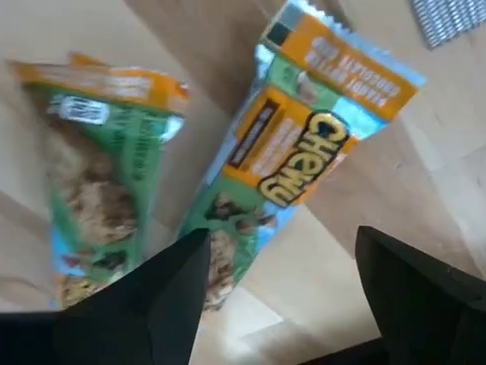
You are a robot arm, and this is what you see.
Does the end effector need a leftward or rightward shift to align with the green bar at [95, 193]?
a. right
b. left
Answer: b
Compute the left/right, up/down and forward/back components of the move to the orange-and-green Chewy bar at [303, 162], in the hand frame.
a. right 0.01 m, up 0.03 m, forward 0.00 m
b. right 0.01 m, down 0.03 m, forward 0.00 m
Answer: a
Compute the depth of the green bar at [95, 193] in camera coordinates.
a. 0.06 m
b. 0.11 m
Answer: b
